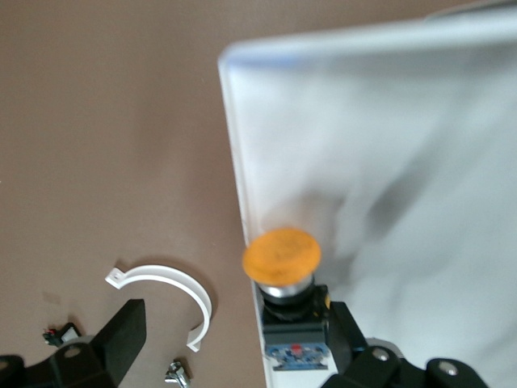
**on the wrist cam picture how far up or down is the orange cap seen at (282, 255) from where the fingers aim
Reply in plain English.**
Aligning the fingers with the orange cap seen at (282, 255), as seen in the wrist camera, takes a vertical move of 3.1 centimeters up.

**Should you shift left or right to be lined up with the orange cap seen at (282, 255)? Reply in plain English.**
From the hand's current position, the orange cap seen at (282, 255) is to the right.

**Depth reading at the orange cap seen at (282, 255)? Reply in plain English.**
The scene depth at the orange cap seen at (282, 255) is 15.3 centimeters.

